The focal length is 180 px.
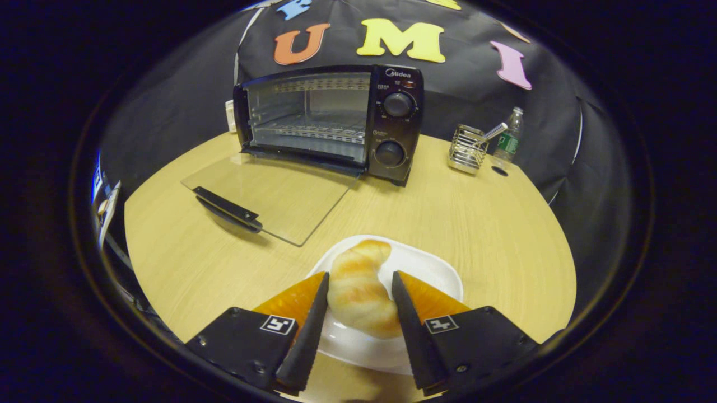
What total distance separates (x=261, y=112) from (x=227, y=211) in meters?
0.281

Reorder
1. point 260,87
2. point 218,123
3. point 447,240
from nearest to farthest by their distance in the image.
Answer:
point 447,240 < point 260,87 < point 218,123

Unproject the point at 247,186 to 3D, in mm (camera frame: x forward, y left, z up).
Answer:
(259, 188, 37)

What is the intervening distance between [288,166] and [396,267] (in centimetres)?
27.1

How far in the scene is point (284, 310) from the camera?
80mm

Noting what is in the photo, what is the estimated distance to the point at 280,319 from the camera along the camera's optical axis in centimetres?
6.4

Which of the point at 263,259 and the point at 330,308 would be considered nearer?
the point at 330,308

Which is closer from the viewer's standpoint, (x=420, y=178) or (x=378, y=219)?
(x=378, y=219)

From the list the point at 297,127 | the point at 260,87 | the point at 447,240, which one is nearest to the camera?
the point at 447,240

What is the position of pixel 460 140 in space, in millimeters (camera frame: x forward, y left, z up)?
(349, -233, 171)

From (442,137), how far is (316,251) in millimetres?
701

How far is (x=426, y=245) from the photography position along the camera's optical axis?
0.647 feet

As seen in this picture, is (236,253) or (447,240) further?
(447,240)

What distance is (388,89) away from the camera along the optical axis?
179mm

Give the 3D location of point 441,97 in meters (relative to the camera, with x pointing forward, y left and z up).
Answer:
(0.520, -0.313, 0.472)

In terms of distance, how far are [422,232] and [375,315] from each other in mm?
141

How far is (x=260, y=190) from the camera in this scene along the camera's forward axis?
252mm

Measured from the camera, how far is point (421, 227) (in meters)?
0.222

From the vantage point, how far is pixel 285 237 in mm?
192

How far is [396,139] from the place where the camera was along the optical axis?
0.736 ft

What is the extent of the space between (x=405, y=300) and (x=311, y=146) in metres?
0.322

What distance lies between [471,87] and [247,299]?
879 millimetres

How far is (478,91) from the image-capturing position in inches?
17.42
